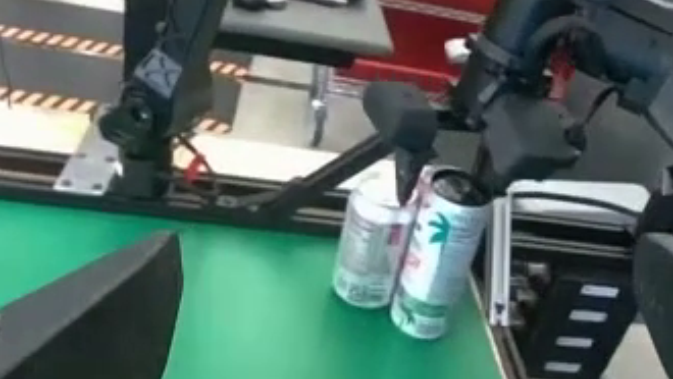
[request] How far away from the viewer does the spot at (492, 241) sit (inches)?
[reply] 27.4 inches
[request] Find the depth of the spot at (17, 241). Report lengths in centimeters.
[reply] 63.7 centimeters
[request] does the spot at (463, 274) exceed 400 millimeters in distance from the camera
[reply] Yes
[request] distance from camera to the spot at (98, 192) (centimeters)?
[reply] 69.2 centimeters
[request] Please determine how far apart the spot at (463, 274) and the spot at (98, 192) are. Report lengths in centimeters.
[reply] 38.0 centimeters
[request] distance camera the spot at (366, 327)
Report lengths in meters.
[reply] 0.628 meters
